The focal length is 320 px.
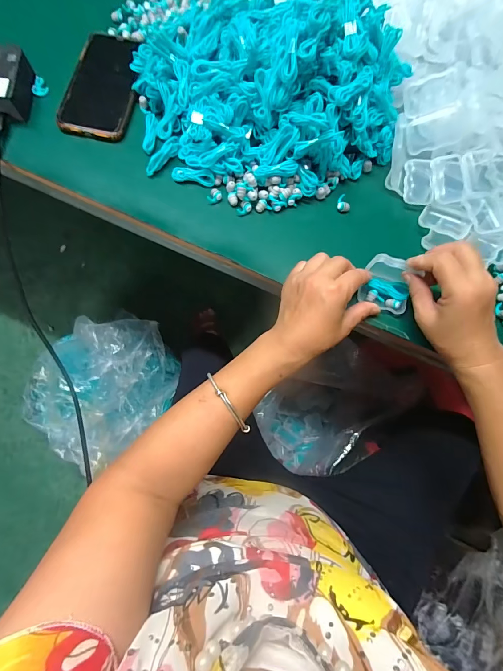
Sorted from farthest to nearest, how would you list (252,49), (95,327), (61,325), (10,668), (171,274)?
(171,274), (61,325), (95,327), (252,49), (10,668)

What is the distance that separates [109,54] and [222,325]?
728mm

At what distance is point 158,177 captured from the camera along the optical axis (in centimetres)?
38.7

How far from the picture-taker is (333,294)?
302 mm

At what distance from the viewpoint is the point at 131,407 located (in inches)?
30.57

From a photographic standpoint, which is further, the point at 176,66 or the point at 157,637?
the point at 176,66

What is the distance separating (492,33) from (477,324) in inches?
16.36

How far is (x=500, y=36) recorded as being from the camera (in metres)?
0.421

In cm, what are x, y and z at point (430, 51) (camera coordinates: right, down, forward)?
(23.0, -36.4, 41.0)

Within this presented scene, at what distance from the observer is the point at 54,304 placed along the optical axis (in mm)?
1035

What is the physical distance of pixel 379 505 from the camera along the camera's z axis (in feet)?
1.594

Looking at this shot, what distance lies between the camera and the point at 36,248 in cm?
110.2

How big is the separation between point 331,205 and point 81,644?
1.454ft

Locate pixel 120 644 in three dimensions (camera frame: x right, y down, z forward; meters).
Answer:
(-0.071, 0.169, 0.175)

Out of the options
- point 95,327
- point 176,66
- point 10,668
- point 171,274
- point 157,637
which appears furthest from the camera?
point 171,274

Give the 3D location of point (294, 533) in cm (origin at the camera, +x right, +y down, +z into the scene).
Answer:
(4.4, 20.4, 32.9)

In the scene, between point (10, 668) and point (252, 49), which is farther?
point (252, 49)

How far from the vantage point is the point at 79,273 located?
1087mm

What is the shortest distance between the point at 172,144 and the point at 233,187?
0.089 meters

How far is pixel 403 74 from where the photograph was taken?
0.386m

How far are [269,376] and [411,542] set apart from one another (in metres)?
0.348

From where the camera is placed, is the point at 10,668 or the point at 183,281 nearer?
the point at 10,668

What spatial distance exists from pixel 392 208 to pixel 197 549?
435 millimetres
